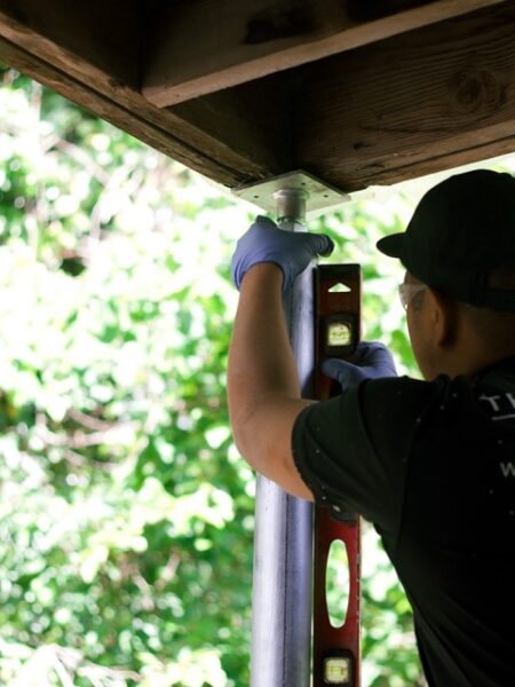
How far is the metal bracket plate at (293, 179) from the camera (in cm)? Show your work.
Edge pixels: (236, 196), (349, 194)
Actual size: about 23.6 cm
Size in pixels = sqrt((349 - 236)^2 + (196 - 194)^2) = 113 px
Focal length: about 1070 px
Distance = focal length * actual size / size in pixels = 1070 * 23.6 / 113 = 223.5 cm
